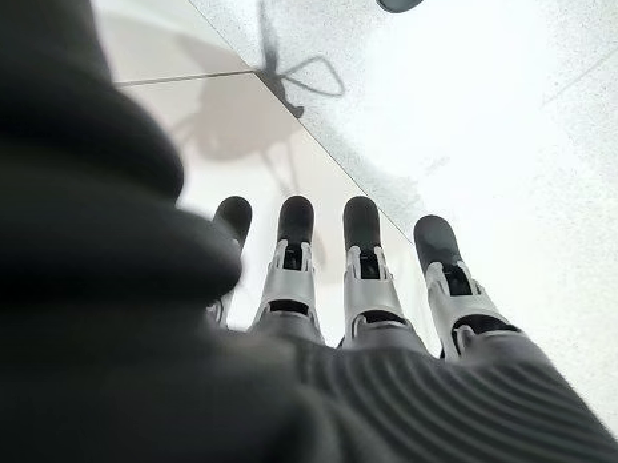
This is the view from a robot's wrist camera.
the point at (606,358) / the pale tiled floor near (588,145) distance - 14.3 in
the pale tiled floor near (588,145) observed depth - 22.5 in
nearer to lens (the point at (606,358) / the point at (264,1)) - the point at (264,1)
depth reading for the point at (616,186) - 23.2 in
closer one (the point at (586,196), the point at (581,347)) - the point at (586,196)
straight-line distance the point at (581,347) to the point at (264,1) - 29.4 in
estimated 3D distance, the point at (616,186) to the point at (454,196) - 8.7 in
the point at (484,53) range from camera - 21.2 in
